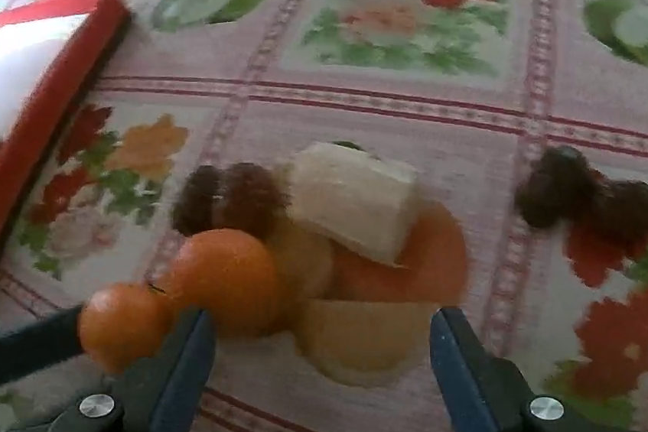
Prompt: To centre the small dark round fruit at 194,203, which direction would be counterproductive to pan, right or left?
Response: right

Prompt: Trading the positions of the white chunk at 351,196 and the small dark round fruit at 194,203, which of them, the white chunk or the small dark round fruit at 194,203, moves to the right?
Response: the small dark round fruit

